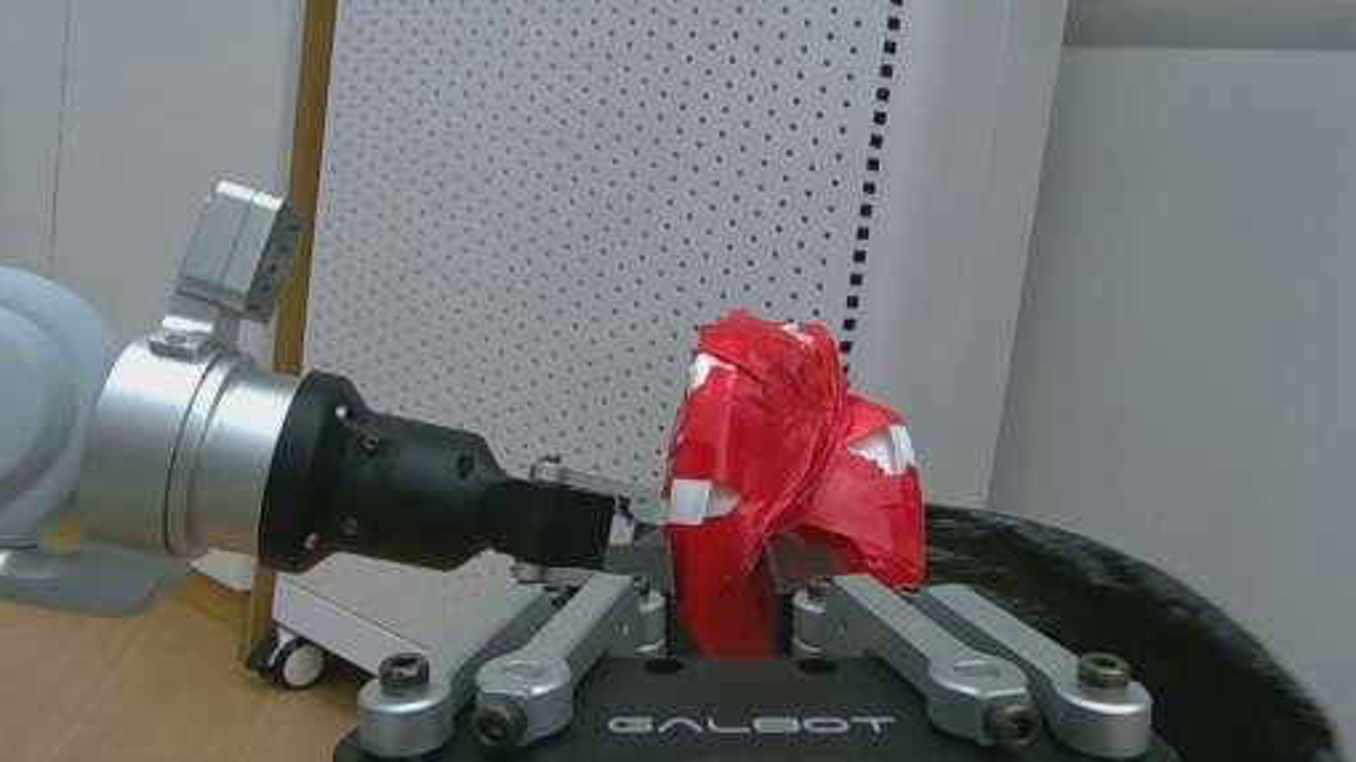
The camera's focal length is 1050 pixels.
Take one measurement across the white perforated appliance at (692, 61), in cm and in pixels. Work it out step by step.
Real size ≈ 59.3 cm
Opposite edges: (339, 25), (1049, 98)
Apparent size = sqrt((1049 - 339)^2 + (98 - 25)^2) = 714 px
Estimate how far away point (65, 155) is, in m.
1.128
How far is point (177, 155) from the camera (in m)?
1.019
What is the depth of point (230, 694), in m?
0.944
